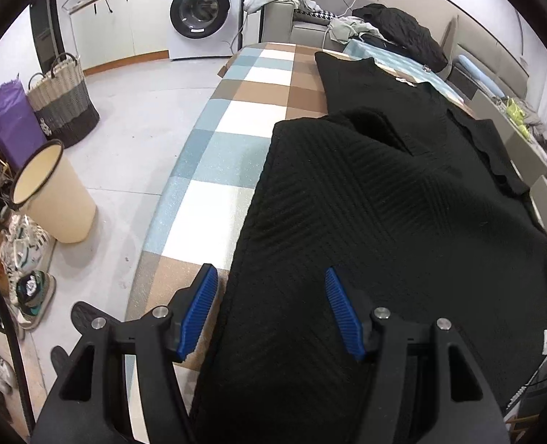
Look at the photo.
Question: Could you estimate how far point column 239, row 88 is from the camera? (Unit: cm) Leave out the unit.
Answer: 28.1

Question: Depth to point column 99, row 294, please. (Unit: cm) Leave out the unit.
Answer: 56.4

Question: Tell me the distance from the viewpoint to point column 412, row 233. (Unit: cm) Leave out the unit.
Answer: 15.9

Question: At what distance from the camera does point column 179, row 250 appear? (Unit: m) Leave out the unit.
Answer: 0.149

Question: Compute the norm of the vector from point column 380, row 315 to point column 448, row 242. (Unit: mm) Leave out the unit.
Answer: 156

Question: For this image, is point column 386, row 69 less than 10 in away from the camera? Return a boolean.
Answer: false

